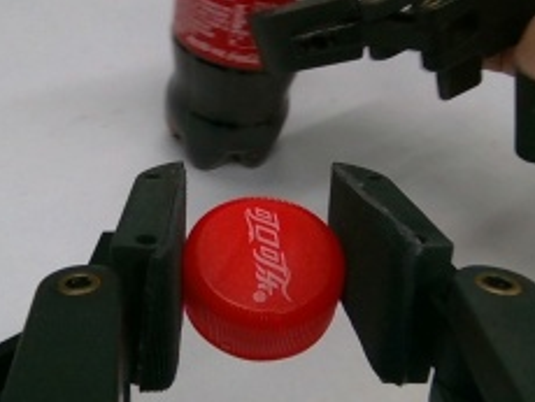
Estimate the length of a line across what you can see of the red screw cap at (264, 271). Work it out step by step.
Actual size ≈ 3.0 cm
Edge pixels: (264, 198), (264, 359)
Apparent size = 359 - 198 = 161 px
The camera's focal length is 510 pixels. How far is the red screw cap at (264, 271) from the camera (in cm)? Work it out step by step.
Distance from the camera = focal length × actual size / apparent size = 510 × 3.0 / 161 = 9.5 cm
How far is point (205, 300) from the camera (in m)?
0.086
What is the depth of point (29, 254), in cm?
21.1
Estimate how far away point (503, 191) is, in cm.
28.1
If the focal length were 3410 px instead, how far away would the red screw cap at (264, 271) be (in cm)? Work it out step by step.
Distance from the camera = focal length × actual size / apparent size = 3410 × 3.0 / 161 = 63.5 cm
